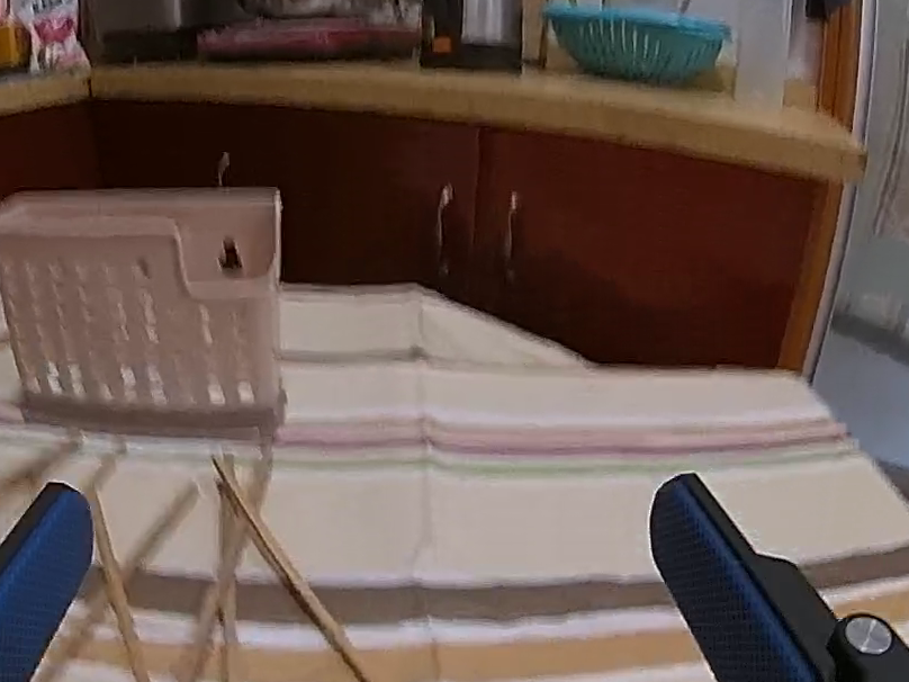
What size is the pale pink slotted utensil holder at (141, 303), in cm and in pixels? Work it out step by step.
True span ≈ 15.8 cm
Edges: (131, 190), (137, 431)
Span in pixels = √((137 - 131)² + (431 - 190)²) = 241 px
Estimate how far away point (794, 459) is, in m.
0.405
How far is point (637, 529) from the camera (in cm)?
35.5
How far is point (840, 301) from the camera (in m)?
1.283
